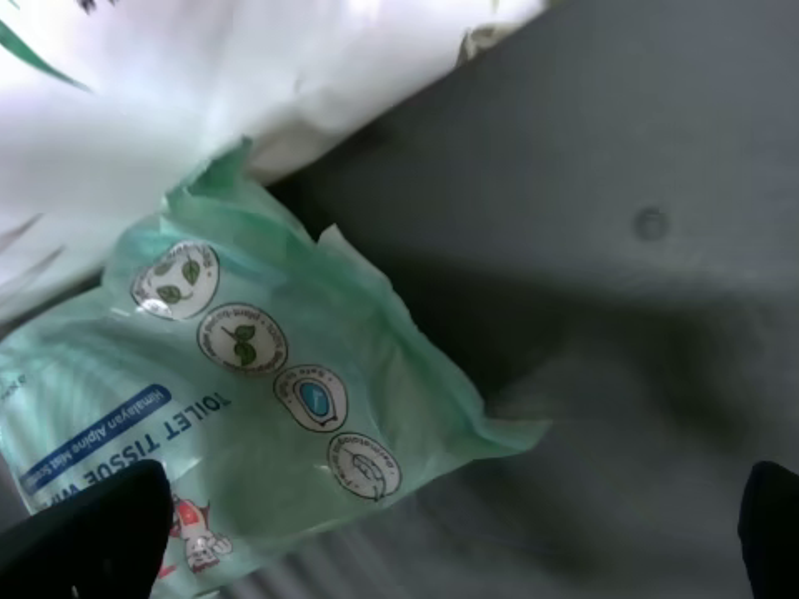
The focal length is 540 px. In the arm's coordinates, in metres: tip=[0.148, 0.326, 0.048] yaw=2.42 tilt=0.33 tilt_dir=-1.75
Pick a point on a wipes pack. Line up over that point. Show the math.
Wipes pack: at (240, 366)
Spot straight below the gripper: (445, 484)
Error right in the image: about -0.038 m
Error up in the image: about 0.020 m
Image right, in the arm's axes = (cos(yaw), sin(yaw)) = (cos(2.42), sin(2.42)) = (-0.751, 0.661)
Image up, in the arm's axes = (-sin(yaw), cos(yaw)) = (-0.661, -0.751)
Move = error right * image right + error up * image up = -0.038 * (-0.751, 0.661) + 0.020 * (-0.661, -0.751) = (0.015, -0.040) m
New position = tip + move = (0.148, 0.326) + (0.015, -0.040) = (0.163, 0.286) m
Distance to move = sqrt(0.015^2 + (-0.040)^2) = 0.043 m
Lined up before the move (within 0.02 m)? 0.043 >= 0.02, so no
